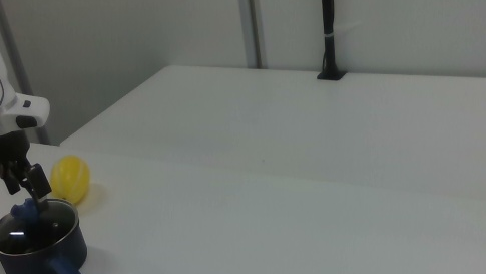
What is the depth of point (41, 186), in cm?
110.0
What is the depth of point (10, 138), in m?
1.032
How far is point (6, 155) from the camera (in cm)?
104.5
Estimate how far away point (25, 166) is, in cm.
106.6
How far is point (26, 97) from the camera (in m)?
1.041
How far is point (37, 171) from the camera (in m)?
1.062
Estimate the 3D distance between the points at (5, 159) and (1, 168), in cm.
5.9
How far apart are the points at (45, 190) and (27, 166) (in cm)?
5.3
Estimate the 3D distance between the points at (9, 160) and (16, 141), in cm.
3.6
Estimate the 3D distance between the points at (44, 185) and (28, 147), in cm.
7.2
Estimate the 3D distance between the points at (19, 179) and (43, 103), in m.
0.145
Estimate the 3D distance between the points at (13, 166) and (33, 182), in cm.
5.4
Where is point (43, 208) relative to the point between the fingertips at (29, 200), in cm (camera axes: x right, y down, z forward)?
3.9, 1.5, -3.7
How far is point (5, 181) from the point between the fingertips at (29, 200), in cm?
5.7
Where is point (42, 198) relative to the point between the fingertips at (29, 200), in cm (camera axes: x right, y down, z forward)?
4.0, -0.3, -4.5
